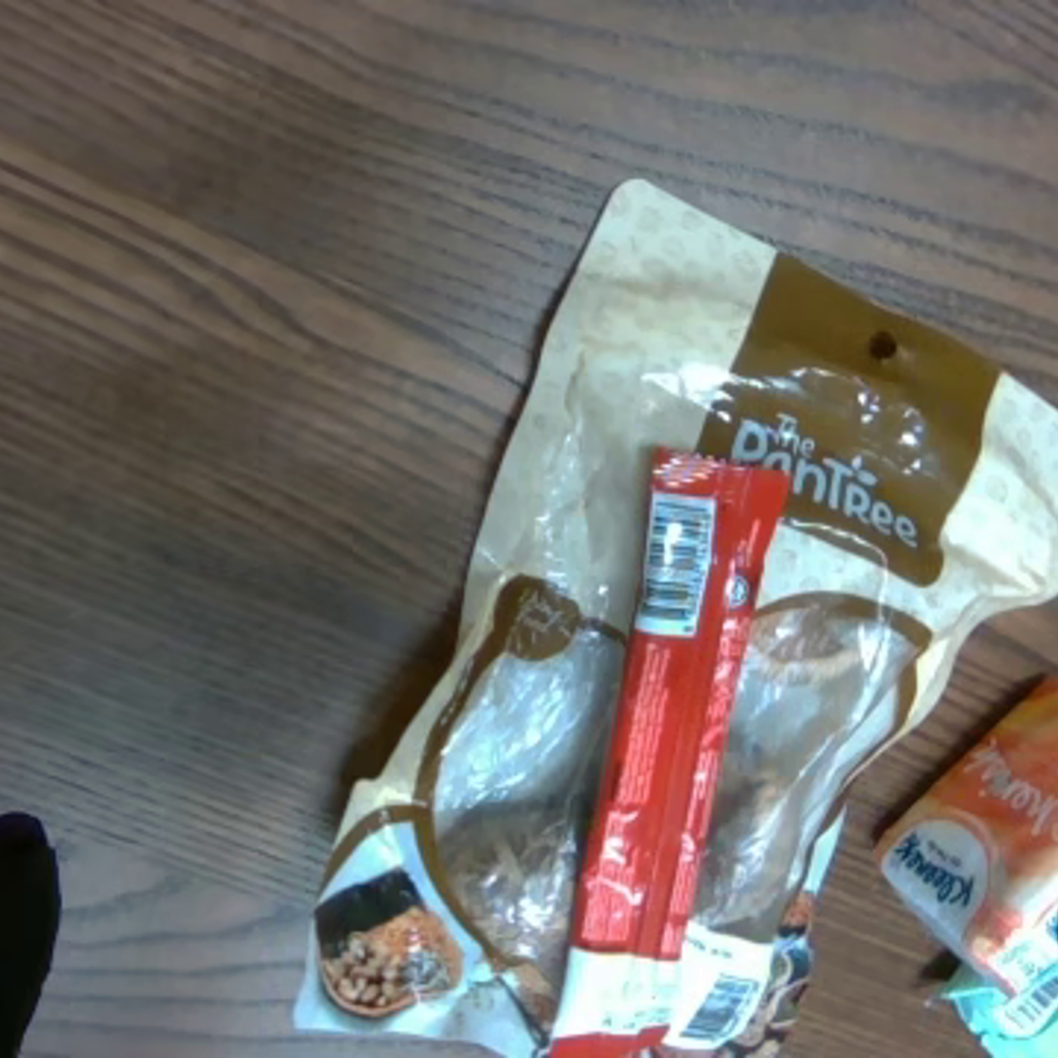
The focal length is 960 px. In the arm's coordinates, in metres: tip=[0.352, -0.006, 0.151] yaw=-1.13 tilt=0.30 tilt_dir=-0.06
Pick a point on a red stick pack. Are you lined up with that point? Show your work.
Red stick pack: pixel (712, 498)
Spot straight below the gripper: (452, 542)
Offset right in the image ≈ 0.059 m
Offset up in the image ≈ 0.017 m
Image right, in the arm's axes = (cos(yaw), sin(yaw)) = (cos(-1.13), sin(-1.13)) = (0.427, -0.904)
Image up, in the arm's axes = (-sin(yaw), cos(yaw)) = (0.904, 0.427)
Move = offset right × image right + offset up × image up = 0.059 × (0.427, -0.904) + 0.017 × (0.904, 0.427) = (0.041, -0.046) m
Goal = tip + move = (0.352, -0.006) + (0.041, -0.046) = (0.393, -0.052) m
Distance to move = √(0.041² + (-0.046)²) = 0.062 m
Lined up (within 0.02 m)? 0.062 ≥ 0.02, so no
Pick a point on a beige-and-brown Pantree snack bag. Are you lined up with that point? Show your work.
Beige-and-brown Pantree snack bag: pixel (721, 357)
Spot straight below the gripper: (452, 542)
Offset right in the image ≈ 0.064 m
Offset up in the image ≈ 0.048 m
Image right, in the arm's axes = (cos(yaw), sin(yaw)) = (cos(-1.13), sin(-1.13)) = (0.427, -0.904)
Image up, in the arm's axes = (-sin(yaw), cos(yaw)) = (0.904, 0.427)
Move = offset right × image right + offset up × image up = 0.064 × (0.427, -0.904) + 0.048 × (0.904, 0.427) = (0.071, -0.037) m
Goal = tip + move = (0.352, -0.006) + (0.071, -0.037) = (0.423, -0.043) m
Distance to move = √(0.071² + (-0.037)²) = 0.080 m
Lined up (within 0.02 m)? 0.080 ≥ 0.02, so no
